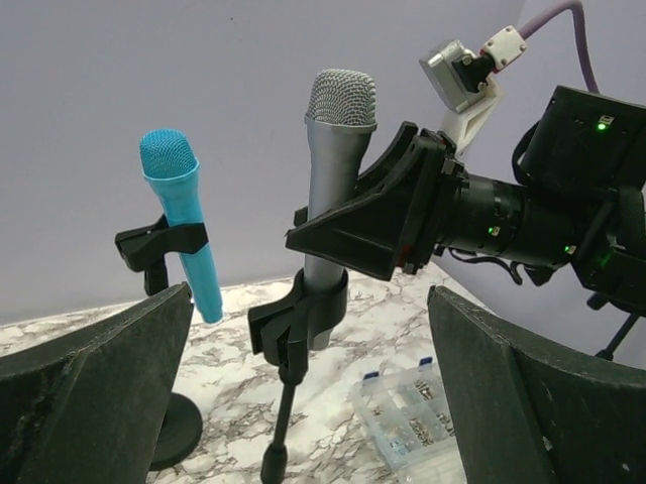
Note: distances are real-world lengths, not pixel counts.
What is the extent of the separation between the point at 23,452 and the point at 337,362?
0.666m

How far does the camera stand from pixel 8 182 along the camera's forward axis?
1.786 ft

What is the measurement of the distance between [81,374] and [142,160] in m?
0.295

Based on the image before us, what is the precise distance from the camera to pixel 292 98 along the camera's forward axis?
0.692 m

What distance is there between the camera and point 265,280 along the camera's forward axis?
34.47 inches

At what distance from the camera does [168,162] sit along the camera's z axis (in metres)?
0.337

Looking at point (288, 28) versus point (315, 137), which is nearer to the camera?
point (315, 137)

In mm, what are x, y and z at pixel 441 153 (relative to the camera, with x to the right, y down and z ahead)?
(69, -56, 236)

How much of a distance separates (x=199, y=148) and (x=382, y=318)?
0.492 meters

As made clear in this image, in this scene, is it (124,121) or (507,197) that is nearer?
(507,197)

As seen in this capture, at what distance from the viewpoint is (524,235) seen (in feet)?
0.867

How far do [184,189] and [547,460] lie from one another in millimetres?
344

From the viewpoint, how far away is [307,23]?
25.07 inches

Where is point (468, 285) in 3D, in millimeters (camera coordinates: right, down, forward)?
(380, 104, 1046)

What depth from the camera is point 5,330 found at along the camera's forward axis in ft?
2.060

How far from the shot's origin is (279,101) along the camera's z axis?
0.682 m

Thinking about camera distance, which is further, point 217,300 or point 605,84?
point 605,84
